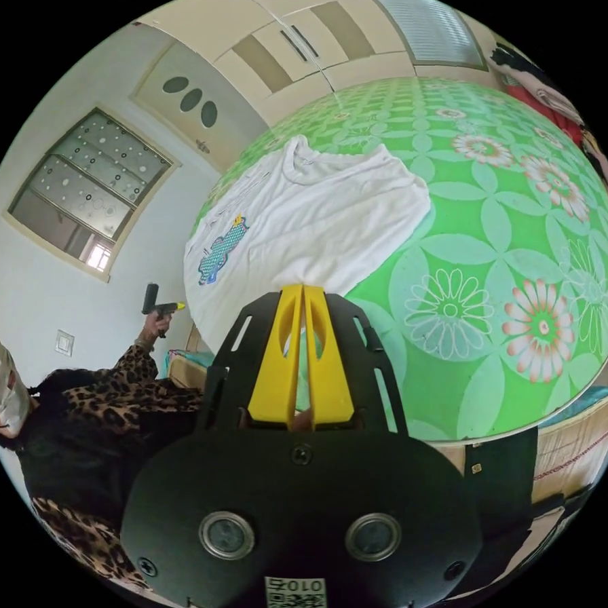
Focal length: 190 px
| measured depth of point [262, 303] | 104 millimetres |
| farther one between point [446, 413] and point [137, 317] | Point [137, 317] |
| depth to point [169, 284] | 1274 millimetres |
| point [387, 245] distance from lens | 141 millimetres |
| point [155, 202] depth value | 1163 millimetres |
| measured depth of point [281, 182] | 288 millimetres |
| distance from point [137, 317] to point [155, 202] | 928 millimetres |
